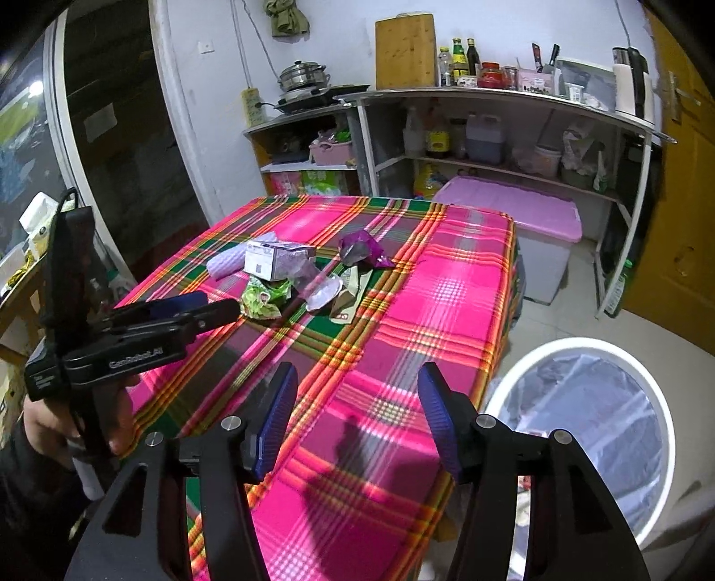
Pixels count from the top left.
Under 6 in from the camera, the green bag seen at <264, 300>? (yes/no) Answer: No.
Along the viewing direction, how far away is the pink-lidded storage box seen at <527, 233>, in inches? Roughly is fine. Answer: Approximately 28 in.
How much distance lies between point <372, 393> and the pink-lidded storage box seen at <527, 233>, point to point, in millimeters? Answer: It comes to 784 mm.
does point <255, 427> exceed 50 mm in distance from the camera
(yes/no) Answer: Yes.
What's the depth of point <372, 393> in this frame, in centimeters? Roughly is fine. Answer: It's 20 cm away.
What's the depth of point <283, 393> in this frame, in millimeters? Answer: 96 mm or so.
